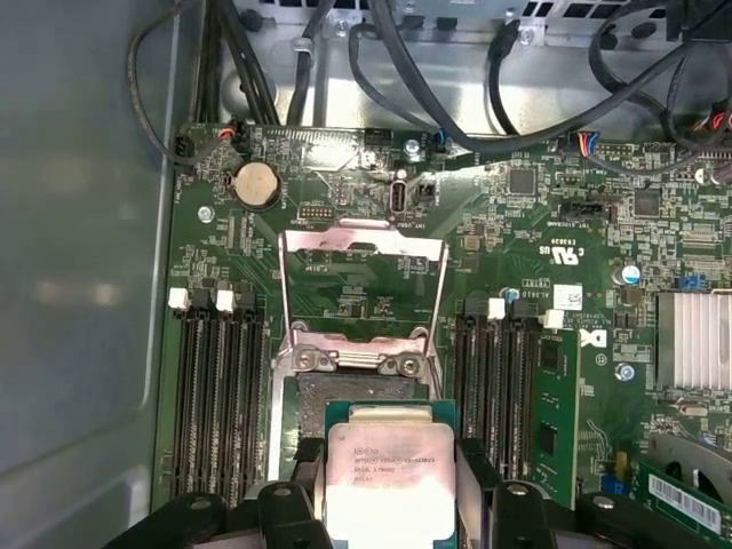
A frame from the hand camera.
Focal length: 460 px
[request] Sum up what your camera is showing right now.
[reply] A black gripper holds a processor over a green server motherboard whose CPU socket frame is open.
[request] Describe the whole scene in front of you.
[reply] A green motherboard sits inside a grey metal chassis, with black cables running across the top. Memory slots stand on both sides of an open metal socket frame, and a silver heatsink is at the right. At the bottom, black gripper fingers hold a processor with a shiny metal lid.
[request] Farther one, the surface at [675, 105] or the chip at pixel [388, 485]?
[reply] The surface at [675, 105], it's more distant.
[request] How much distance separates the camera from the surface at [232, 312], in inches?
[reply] Maybe 7.7 inches.
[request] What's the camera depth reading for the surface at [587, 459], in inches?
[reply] I'd estimate 7.9 inches.
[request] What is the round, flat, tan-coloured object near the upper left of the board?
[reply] A coin cell battery
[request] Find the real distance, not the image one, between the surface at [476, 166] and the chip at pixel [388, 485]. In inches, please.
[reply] Estimated: 5.6 inches.
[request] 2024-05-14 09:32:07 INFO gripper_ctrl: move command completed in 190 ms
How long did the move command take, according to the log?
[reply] 190 ms
